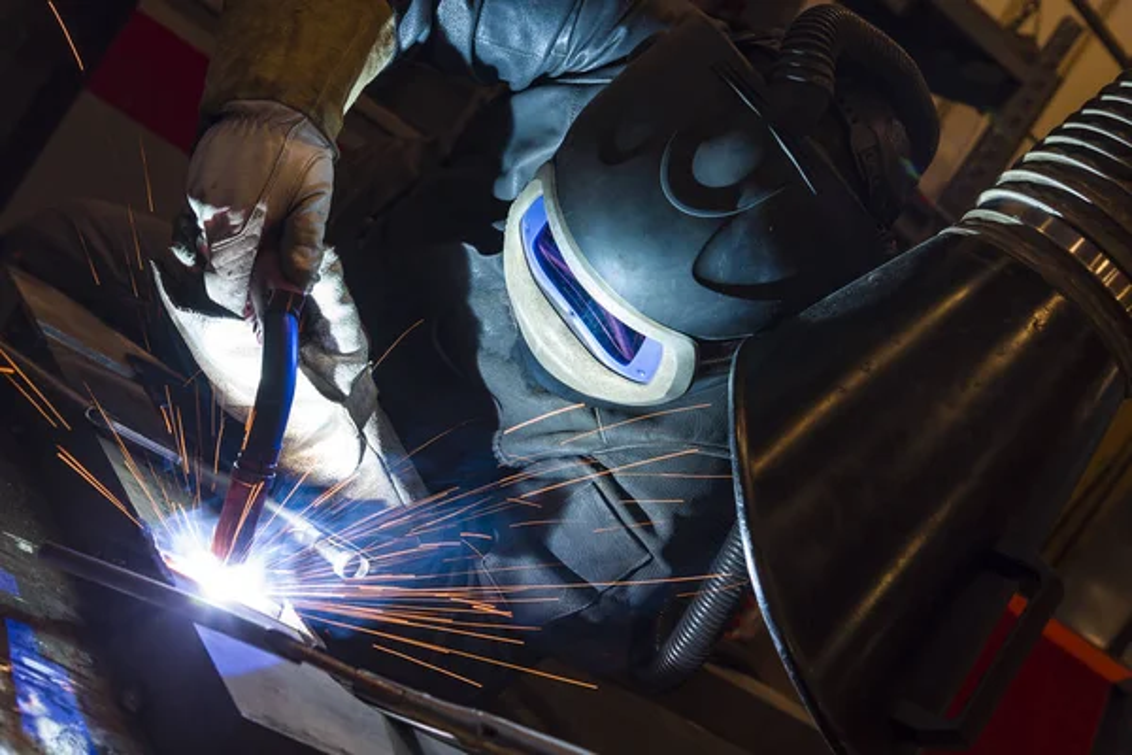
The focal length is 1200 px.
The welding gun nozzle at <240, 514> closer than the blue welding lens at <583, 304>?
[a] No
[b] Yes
b

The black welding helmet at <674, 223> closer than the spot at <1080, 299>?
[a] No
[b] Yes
a

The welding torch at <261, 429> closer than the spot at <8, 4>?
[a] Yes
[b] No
a

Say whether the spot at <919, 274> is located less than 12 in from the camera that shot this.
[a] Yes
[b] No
b

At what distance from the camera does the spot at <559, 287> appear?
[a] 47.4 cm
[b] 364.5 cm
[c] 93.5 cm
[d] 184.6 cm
c

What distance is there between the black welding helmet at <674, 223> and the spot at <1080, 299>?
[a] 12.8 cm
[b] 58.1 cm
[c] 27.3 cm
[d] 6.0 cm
c

